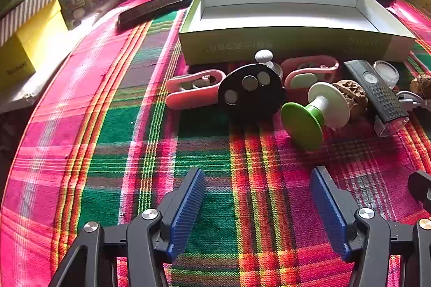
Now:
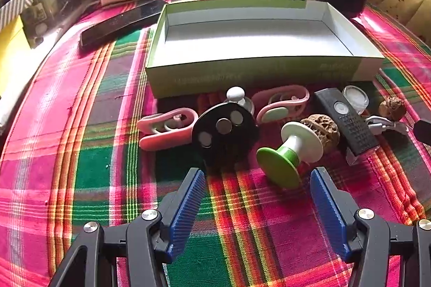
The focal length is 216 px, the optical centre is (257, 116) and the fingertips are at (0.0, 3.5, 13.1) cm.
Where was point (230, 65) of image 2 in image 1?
[260, 34]
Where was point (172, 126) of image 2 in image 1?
[201, 85]
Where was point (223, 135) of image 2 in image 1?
[248, 91]
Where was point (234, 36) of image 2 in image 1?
[268, 15]
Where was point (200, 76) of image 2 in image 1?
[232, 43]
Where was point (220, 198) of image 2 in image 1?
[240, 156]
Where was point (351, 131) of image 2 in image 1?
[379, 99]
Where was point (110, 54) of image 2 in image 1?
[147, 31]
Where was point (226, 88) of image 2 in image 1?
[255, 53]
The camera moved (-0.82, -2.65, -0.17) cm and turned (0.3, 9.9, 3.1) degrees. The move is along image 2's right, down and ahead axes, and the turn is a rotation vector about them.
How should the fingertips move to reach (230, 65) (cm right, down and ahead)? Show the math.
Match in image 1: (260, 34)
Lens distortion: too large to triangulate
Depth by eye ≈ 17.1 cm
Right of the camera = (x - centre x) × depth / focal length = (230 - 257) × 17.1 / 216 = -2.1 cm
Down from the camera = (y - centre y) × depth / focal length = (65 - 116) × 17.1 / 216 = -4.0 cm
From the fingertips = (right, down, depth) - fingertips = (-2.1, -4.0, 17.1) - (0.0, 3.5, 13.1) = (-2.1, -7.5, 4.0) cm
Between the fingers? no
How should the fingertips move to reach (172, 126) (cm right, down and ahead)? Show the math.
Match in image 1: (201, 85)
Lens distortion: small
Corrected for the turn = (201, 85) rotated by (-0.3, -9.9, -3.1) degrees = (157, 89)
Parallax in y = 89 - 126 = -37 px
Pixels from centre = 89 - 116 = -27 px
Depth = (focal length × move down - pixels from centre × move ahead) / parallax = (216 × (-2.65) - (-27) × (-0.17)) / (-37) = (-572.4 - 4.59) / (-37) = -576.99 / (-37) = 15.6 cm
Right of the camera ≈ -6.4 cm
Down from the camera ≈ 0.7 cm
From the fingertips = (right, down, depth) - fingertips = (-6.4, 0.7, 15.6) - (0.0, 3.5, 13.1) = (-6.4, -2.8, 2.5) cm
Between the fingers? no
